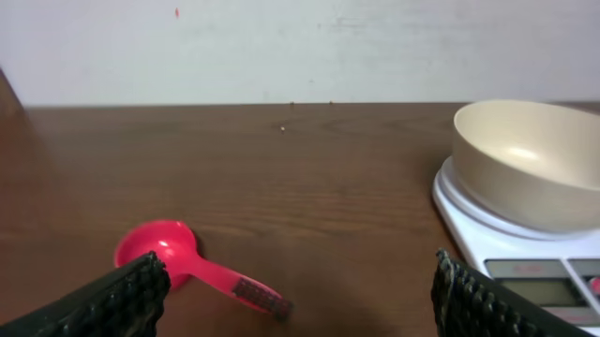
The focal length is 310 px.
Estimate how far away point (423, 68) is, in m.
0.568
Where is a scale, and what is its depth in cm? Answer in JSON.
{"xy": [542, 263], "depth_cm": 25.7}
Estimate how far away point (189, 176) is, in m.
0.402
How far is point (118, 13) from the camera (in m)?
0.514
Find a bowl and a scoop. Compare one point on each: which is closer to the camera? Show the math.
Bowl: at (526, 143), depth ~ 34.8 cm
Scoop: at (165, 237), depth ~ 28.7 cm
Compare the depths: 28.7 < 34.8
Closer: scoop
